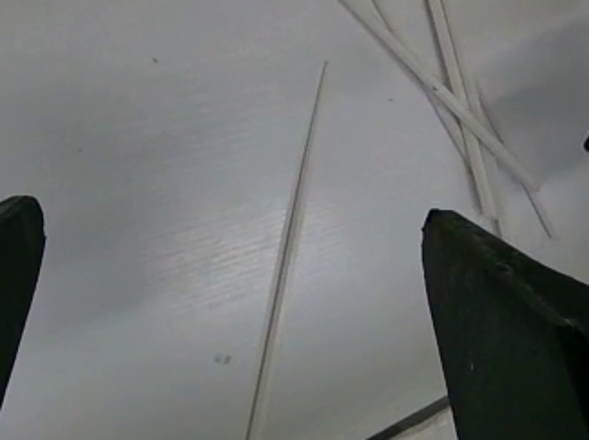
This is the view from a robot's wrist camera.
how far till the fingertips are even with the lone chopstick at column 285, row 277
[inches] Approximately 3.6 inches
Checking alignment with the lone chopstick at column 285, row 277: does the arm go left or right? Right
